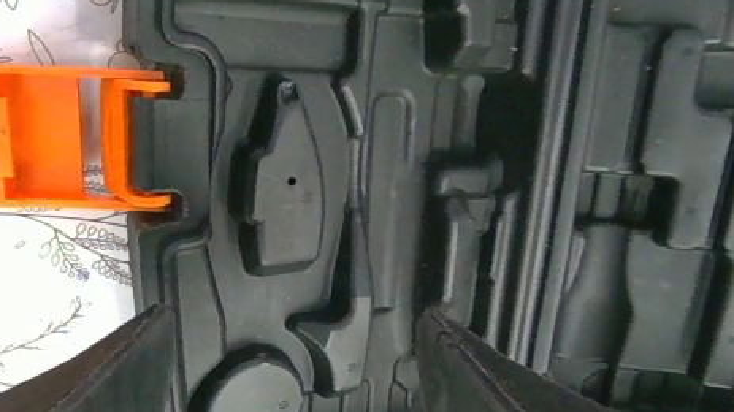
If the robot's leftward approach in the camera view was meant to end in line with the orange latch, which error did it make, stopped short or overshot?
stopped short
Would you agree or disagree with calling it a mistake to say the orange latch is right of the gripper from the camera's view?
agree
